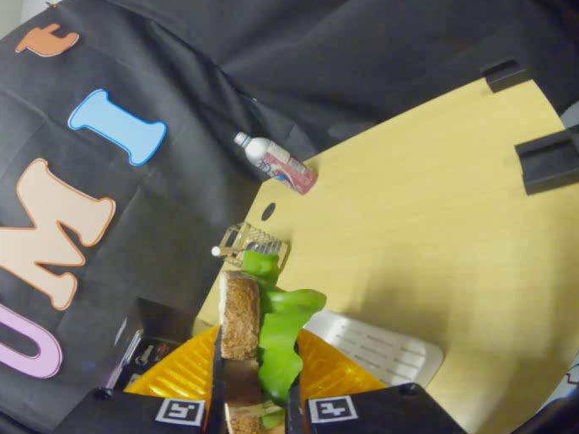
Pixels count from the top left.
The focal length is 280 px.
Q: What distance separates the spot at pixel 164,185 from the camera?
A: 69.7 cm
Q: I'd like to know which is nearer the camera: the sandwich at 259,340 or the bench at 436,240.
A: The sandwich
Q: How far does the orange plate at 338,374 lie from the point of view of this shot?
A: 8.6 cm
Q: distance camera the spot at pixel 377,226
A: 36.4 cm
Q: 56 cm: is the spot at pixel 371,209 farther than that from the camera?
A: No
